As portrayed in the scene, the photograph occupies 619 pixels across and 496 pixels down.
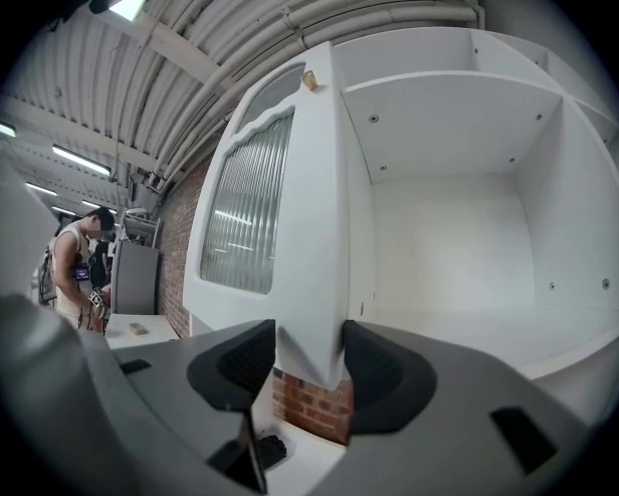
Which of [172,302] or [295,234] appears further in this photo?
[172,302]

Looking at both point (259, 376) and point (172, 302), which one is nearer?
point (259, 376)

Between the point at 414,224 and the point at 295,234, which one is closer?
the point at 295,234

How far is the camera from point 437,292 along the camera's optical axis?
253mm

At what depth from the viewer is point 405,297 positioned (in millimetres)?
285

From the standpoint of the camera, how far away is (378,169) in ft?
1.03

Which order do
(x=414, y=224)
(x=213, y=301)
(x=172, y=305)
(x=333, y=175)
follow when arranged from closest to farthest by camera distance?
(x=333, y=175), (x=213, y=301), (x=414, y=224), (x=172, y=305)

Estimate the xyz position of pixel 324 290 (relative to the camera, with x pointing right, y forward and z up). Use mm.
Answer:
(10, 103, -29)

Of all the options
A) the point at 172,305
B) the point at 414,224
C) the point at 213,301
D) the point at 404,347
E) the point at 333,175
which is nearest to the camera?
the point at 404,347

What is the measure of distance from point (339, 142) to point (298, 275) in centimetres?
12.0

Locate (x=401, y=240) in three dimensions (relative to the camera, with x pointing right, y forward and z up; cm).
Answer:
(20.4, 30.7, 1.5)

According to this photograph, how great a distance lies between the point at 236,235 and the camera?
174 mm

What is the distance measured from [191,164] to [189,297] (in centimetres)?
209.9

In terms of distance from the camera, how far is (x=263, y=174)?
16.9 cm

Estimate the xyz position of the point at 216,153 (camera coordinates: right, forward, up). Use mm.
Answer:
(-207, 273, 210)

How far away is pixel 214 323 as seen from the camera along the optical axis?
0.491ft

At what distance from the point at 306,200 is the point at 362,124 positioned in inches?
8.15

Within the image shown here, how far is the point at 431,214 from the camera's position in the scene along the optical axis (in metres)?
0.28

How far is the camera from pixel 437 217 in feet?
0.89

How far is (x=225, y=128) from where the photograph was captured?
1035 millimetres

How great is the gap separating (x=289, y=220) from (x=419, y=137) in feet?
0.94

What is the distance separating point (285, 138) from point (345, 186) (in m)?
0.12
